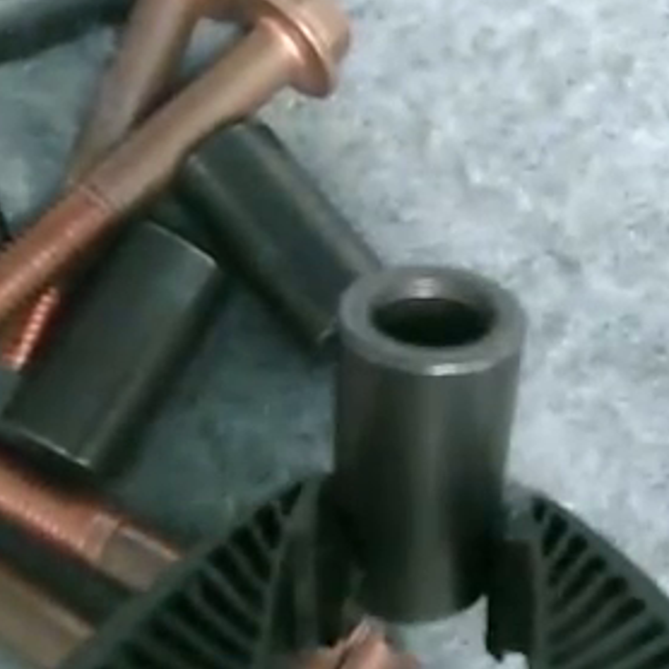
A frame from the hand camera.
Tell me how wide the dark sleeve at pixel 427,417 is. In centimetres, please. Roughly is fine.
2 centimetres
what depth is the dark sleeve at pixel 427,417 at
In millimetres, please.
105 millimetres
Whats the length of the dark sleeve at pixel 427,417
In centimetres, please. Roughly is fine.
4 centimetres
